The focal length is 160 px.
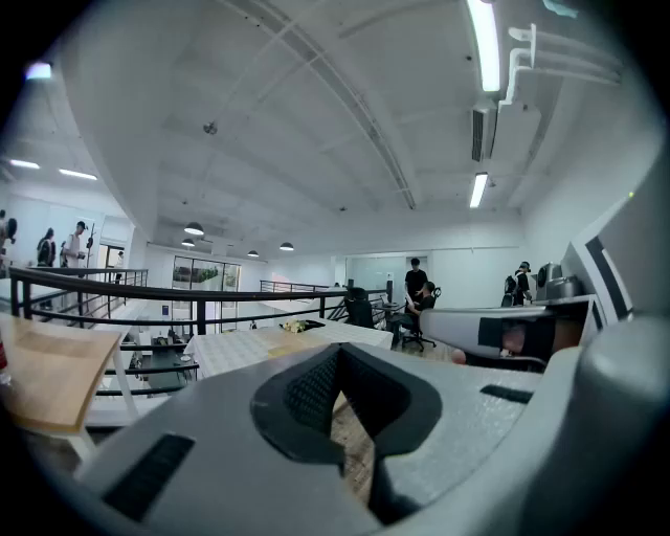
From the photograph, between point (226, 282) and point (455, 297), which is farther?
point (226, 282)

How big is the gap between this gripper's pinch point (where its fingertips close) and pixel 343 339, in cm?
106.0

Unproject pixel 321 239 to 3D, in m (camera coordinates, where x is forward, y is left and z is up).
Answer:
(6.223, 0.571, 1.061)

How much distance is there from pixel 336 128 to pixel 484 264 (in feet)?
14.620

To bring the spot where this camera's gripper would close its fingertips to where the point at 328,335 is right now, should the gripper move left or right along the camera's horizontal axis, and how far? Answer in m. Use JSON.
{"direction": "left", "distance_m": 0.069}

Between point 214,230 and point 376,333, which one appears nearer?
point 376,333

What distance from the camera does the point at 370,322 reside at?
5.929ft

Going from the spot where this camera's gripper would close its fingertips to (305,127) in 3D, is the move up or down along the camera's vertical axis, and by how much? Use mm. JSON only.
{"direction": "up", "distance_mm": 2420}

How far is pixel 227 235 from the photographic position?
6086mm

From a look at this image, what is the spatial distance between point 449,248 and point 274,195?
5.132m

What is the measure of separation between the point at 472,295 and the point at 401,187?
3233 millimetres

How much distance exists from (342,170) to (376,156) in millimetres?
849

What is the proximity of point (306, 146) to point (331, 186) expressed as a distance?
145.3 cm

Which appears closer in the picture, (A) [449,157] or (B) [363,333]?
(B) [363,333]

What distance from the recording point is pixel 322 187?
402.5 centimetres

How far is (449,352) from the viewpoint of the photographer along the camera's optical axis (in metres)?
2.238

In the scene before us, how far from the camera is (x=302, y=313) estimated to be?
5.891 ft

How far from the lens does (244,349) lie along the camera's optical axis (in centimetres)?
73.8

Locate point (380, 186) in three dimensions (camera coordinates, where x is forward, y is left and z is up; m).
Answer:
(3.745, -1.133, 2.030)

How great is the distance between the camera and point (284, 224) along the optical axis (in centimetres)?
631.9

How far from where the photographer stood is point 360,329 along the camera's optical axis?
136.0 centimetres

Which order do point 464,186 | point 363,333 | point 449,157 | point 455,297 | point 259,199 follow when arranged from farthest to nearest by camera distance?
point 259,199, point 455,297, point 464,186, point 449,157, point 363,333

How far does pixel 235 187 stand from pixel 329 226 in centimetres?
351.3

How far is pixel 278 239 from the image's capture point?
7.040 m

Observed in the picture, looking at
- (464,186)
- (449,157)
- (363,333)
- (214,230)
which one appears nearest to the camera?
(363,333)

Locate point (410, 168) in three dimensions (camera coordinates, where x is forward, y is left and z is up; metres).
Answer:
(2.688, -1.479, 1.946)

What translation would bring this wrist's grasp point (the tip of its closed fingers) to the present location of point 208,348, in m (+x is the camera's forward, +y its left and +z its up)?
(0.546, 0.688, -0.387)
